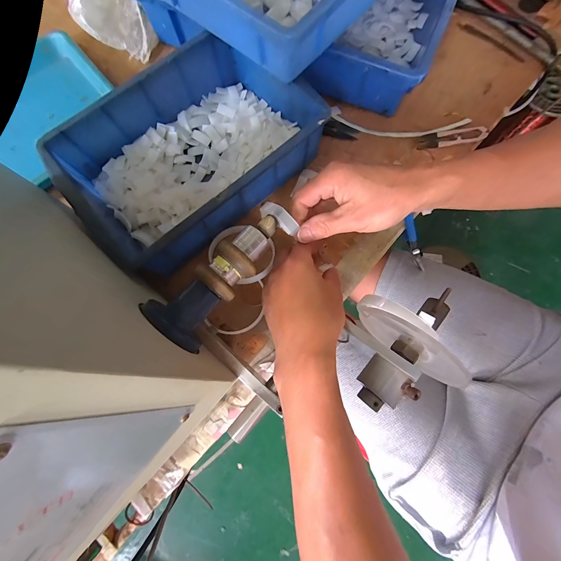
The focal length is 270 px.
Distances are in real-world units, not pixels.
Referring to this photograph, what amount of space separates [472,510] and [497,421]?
10.0 centimetres

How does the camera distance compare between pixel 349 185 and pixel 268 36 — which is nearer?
pixel 349 185

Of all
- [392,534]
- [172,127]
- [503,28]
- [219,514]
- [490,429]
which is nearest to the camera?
[392,534]

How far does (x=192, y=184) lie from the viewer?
359mm

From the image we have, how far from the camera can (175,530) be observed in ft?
2.859

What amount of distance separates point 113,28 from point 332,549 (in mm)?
675

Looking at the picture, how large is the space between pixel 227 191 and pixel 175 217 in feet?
0.289

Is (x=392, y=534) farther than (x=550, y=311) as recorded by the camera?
No

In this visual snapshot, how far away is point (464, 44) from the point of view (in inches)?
17.09

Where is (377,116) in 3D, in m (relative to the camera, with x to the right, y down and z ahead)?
(0.146, -0.246, 0.400)

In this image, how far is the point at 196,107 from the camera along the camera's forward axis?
0.391m

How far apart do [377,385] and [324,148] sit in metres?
0.330

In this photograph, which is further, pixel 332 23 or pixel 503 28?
pixel 503 28

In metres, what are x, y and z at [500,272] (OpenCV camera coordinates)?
(0.890, -0.031, 1.077)

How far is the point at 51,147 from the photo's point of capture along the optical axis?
0.312 m

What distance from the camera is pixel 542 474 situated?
0.231 m

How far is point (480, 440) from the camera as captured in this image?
12.49 inches

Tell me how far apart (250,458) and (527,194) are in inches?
41.69

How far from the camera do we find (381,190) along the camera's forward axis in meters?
0.230

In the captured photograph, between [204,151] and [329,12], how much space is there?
0.688 feet

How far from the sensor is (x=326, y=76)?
373 millimetres

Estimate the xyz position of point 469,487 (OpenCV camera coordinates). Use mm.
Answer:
(212, 232, 299)

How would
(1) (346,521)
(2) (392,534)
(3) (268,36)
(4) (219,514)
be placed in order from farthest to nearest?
1. (4) (219,514)
2. (3) (268,36)
3. (2) (392,534)
4. (1) (346,521)
